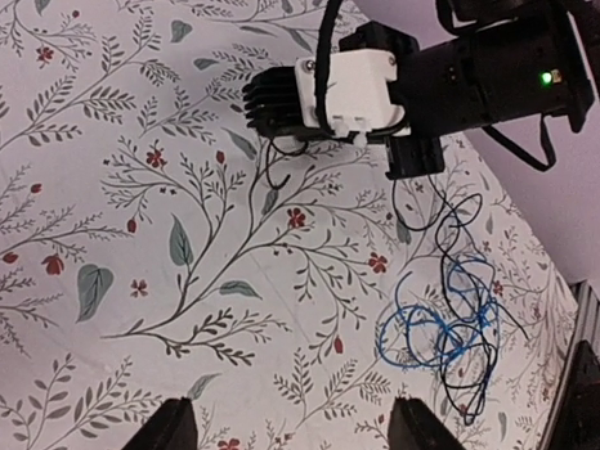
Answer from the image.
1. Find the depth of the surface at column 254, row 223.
Around 291 millimeters
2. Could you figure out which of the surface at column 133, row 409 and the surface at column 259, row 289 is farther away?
The surface at column 259, row 289
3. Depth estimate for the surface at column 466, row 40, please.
Around 220 millimeters
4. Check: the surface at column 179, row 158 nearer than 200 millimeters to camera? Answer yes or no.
No
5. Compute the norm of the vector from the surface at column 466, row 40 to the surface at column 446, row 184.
Around 231 millimeters
